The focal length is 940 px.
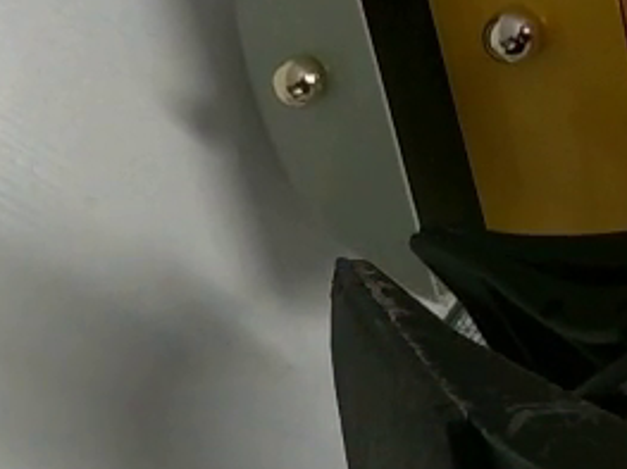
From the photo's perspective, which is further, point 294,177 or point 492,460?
point 294,177

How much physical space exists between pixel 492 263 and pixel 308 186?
0.125 meters

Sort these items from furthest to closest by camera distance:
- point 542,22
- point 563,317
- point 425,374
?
point 542,22, point 563,317, point 425,374

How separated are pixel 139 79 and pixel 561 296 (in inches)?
8.16

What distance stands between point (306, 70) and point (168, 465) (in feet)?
0.621

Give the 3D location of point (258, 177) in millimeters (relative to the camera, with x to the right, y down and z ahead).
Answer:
(-28, -29, 465)

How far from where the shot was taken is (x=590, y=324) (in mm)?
290

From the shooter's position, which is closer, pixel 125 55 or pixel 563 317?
pixel 563 317

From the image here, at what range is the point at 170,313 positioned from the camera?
429 millimetres

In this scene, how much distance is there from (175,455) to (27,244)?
12.6 centimetres

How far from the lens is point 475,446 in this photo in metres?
0.080

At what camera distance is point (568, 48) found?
1.224ft

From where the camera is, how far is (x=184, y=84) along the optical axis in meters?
0.430

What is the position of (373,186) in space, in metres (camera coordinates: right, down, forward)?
(0.025, -0.021, 0.408)

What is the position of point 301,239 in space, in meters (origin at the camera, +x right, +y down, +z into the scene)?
(-0.007, 0.002, 0.489)

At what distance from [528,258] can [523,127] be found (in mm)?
94

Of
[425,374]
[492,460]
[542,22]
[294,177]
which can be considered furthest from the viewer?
[294,177]

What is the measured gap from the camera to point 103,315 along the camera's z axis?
40.3cm

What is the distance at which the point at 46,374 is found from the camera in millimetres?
383

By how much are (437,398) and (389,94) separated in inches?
12.58

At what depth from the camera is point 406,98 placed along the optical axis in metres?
0.408

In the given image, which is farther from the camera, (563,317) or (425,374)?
(563,317)

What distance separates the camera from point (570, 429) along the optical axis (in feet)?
0.278
